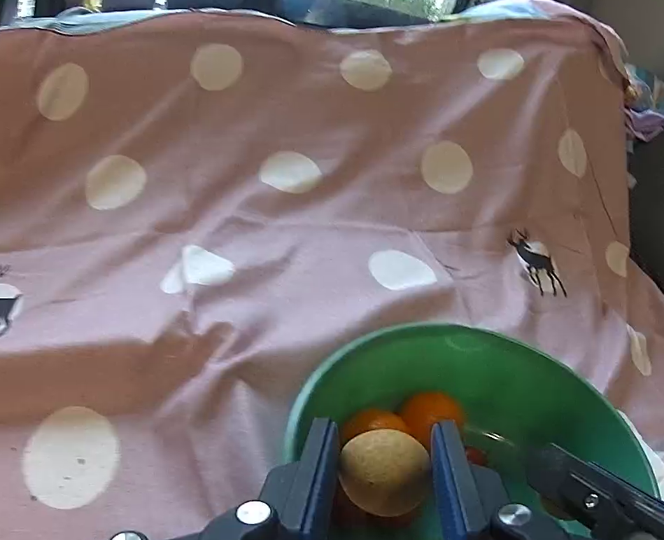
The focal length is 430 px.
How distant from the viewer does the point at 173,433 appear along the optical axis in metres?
0.225

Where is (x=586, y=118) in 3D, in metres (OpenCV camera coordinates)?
(0.347, -0.227, 0.503)

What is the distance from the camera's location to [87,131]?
1.390ft

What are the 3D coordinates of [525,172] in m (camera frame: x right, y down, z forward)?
(0.242, -0.131, 0.501)

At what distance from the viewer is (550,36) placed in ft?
1.673

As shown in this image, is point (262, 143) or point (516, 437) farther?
point (262, 143)

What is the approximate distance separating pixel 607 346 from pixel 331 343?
32.3 cm

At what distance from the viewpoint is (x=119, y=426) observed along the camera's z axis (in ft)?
0.752

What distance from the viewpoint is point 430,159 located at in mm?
515

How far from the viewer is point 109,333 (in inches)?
9.77

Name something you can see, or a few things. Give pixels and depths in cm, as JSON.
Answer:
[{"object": "pink polka-dot cloth", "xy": [178, 217], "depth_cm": 40.0}, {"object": "brown kiwi", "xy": [381, 473], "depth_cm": 10.7}, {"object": "green bowl", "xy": [458, 333], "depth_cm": 24.9}]

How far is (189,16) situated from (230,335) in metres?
0.439

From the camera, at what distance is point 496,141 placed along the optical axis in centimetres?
51.1

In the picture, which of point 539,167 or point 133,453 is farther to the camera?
point 539,167

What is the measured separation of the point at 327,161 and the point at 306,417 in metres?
0.368

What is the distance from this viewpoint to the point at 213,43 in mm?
476

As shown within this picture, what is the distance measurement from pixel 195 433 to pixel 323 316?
0.464 feet

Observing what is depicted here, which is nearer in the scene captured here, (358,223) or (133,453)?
(133,453)
